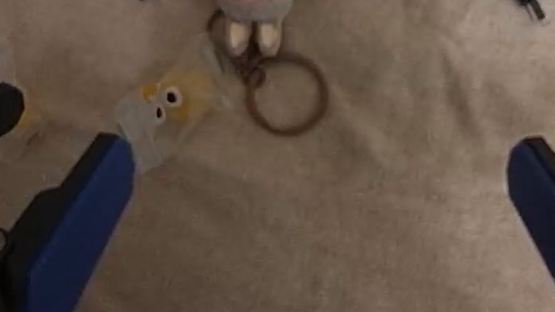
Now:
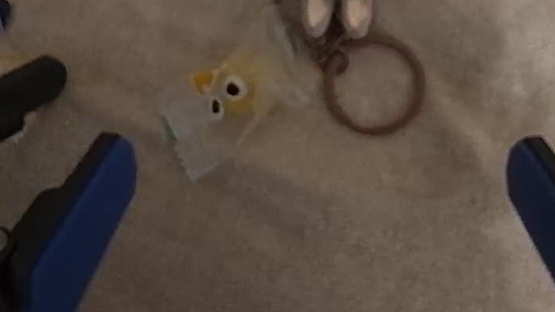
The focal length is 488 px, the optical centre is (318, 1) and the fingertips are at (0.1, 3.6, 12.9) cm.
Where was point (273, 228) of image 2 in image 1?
[208, 212]
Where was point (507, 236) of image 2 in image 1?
[403, 216]
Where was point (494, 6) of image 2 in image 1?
[385, 28]
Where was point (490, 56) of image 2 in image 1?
[381, 69]
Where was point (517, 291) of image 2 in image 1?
[415, 263]
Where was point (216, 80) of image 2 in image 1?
[159, 90]
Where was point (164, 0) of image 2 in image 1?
[119, 29]
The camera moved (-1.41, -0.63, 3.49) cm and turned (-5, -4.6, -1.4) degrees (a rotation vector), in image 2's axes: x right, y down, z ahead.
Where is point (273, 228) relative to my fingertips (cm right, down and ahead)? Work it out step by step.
In image 1: (208, 212)
Lens distortion: noticeable, but triangulation still works here
Without the rotation = (208, 212) rotated by (5, 4.6, 1.4) degrees = (247, 158)
Parallax in y = 158 - 228 = -70 px
Pixels from centre = 158 - 1 = 157 px
Depth = (focal length * move down - pixels from centre * move ahead) / parallax = (488 * (-0.63) - 157 * 3.49) / (-70) = (-307.44 - 547.93) / (-70) = -855.37 / (-70) = 12.2 cm
Right of the camera ~ -1.2 cm
Down from the camera ~ 6.2 cm
Offset = (right, down, depth) - fingertips = (-1.2, 6.2, 12.2) - (0.1, 3.6, 12.9) = (-1.3, 2.6, -0.7) cm
Is that point where the fingertips would close? no
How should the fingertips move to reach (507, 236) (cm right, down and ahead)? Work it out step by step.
In image 1: (403, 216)
Lens distortion: too large to triangulate
Estimated depth ~ 11.6 cm
Right of the camera ~ 5.2 cm
Down from the camera ~ 6.5 cm
Offset = (right, down, depth) - fingertips = (5.2, 6.5, 11.6) - (0.1, 3.6, 12.9) = (5.1, 2.9, -1.3) cm
Is that point where the fingertips would close? no
